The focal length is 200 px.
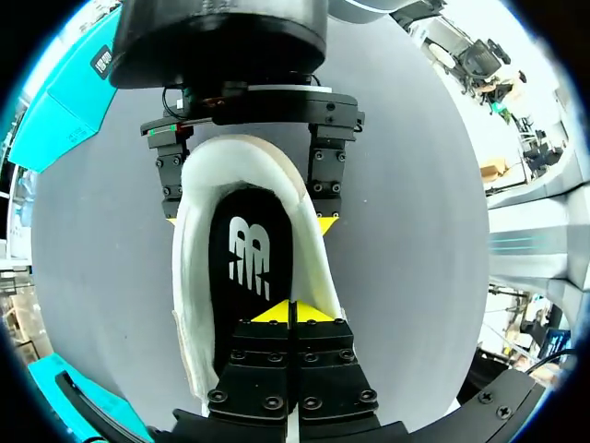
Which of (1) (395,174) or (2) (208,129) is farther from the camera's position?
(1) (395,174)

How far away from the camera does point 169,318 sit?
154mm

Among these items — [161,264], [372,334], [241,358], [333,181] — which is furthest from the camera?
[372,334]

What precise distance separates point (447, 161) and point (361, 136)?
0.520ft

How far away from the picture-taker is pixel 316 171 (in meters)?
0.11

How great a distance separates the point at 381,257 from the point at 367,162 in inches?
4.06

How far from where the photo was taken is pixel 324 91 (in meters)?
0.08

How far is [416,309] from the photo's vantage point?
0.19 meters

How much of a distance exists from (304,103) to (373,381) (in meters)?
0.29

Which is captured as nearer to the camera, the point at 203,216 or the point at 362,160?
the point at 203,216

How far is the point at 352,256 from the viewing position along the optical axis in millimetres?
183

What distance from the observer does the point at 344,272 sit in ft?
0.59

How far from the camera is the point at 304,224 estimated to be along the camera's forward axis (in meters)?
0.09

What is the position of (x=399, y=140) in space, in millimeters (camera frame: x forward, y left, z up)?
(205, -135, 109)

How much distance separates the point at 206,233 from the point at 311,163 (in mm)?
80

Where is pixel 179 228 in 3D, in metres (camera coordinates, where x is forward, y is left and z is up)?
(0.086, 0.057, -0.001)

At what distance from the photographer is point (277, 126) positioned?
0.18 metres
